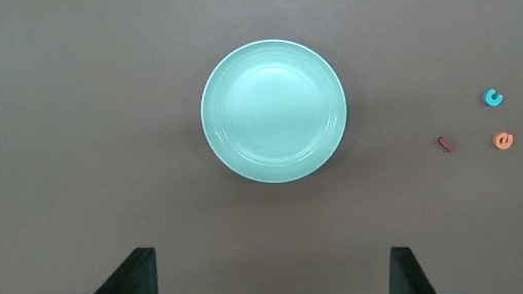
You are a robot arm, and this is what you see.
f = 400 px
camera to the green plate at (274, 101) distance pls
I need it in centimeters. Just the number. 55.6
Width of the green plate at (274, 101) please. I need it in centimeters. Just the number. 19.7
